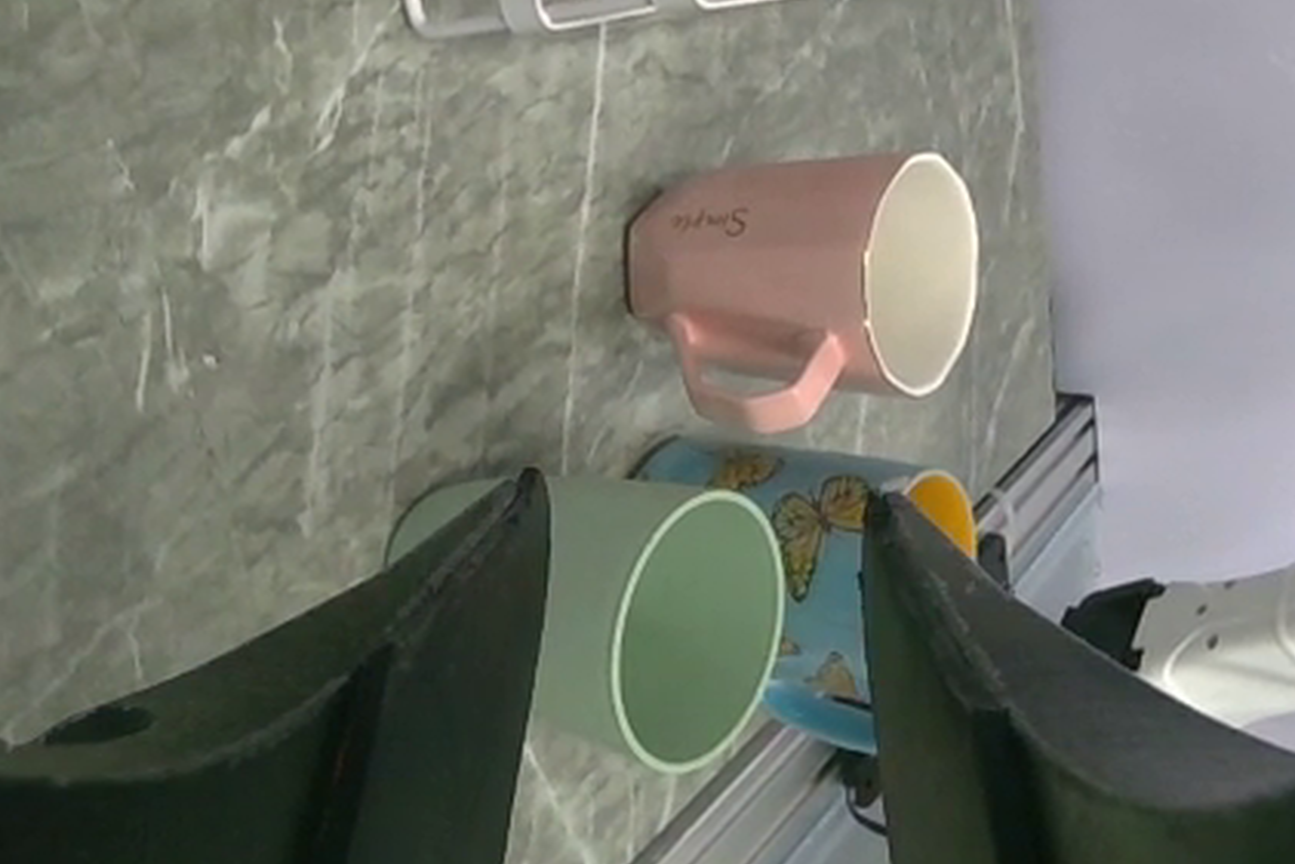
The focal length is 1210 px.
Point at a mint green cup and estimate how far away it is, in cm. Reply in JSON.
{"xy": [665, 604], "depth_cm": 36.5}
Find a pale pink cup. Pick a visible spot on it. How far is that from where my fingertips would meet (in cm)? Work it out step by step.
Where the fingertips would meet: pixel (704, 510), depth ≈ 14.9 cm
Pale pink cup: pixel (813, 275), depth ≈ 38.6 cm
Ahead = object depth - fingertip depth = 38.6 - 14.9 = 23.7 cm
Right of the fingertips ≈ 2.5 cm
Down from the fingertips ≈ -4.7 cm
Straight-line distance = √(ahead² + right² + down²) = √(23.7² + 2.5² + (-4.7)²) = 24.3 cm
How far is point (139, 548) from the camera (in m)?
0.305
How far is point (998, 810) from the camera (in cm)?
6.8
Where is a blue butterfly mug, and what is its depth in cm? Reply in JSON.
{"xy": [813, 496], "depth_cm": 41.3}
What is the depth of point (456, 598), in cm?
10.5
